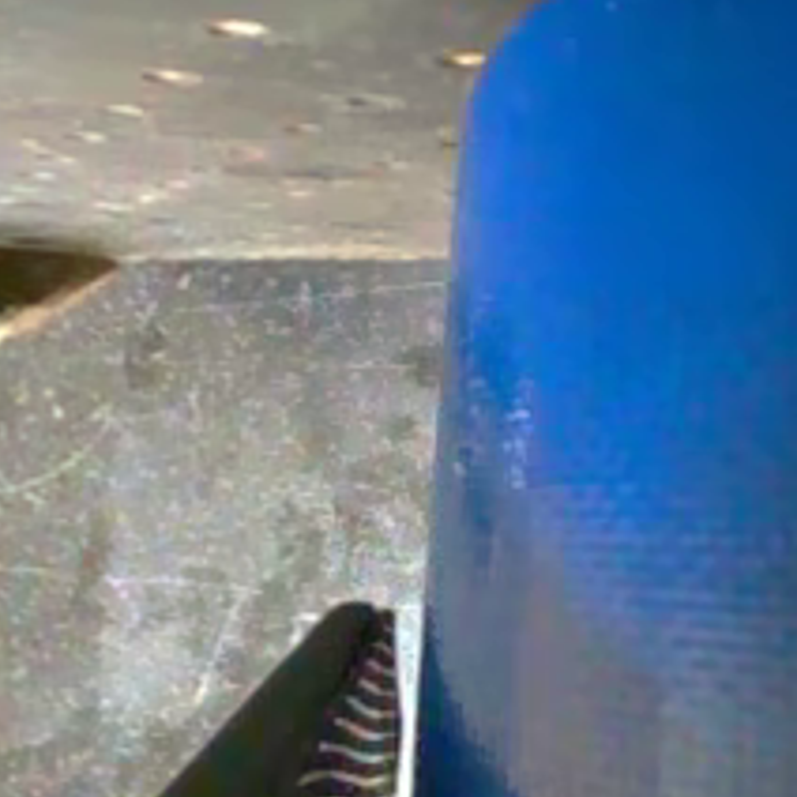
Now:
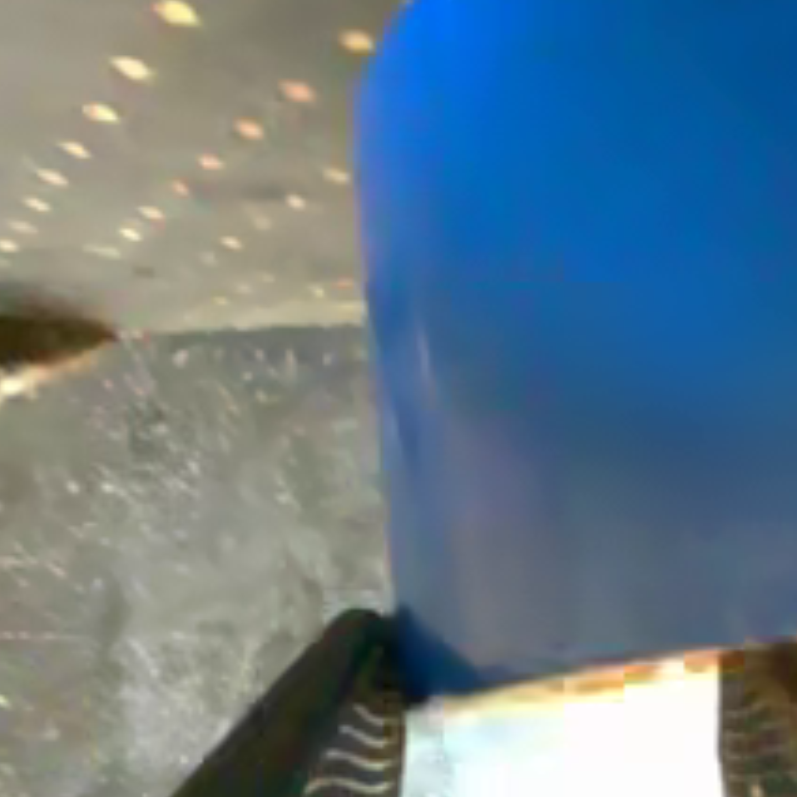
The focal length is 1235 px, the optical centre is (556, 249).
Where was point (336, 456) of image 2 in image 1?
[348, 398]
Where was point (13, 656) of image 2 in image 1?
out of view
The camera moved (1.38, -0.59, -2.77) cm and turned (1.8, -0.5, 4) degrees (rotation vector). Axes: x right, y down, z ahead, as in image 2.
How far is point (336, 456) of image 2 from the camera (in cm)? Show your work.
In image 1: (348, 398)
Lens distortion: small
Without the rotation = (348, 398) rotated by (-1.8, 0.5, -4) degrees = (370, 451)
Shift in x = 370 - 336 = 34 px
Pixels from centre = 370 - 556 = -186 px
Depth = (focal length * move right - pixels from centre * move ahead) / shift = (1235 * 1.38 - (-186) * (-2.77)) / 34 = (1704.3 - 515.22) / 34 = 1189.08 / 34 = 35.0 cm
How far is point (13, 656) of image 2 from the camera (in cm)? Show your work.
In image 1: out of view, so can't triangulate
Estimated depth ≈ 37.4 cm
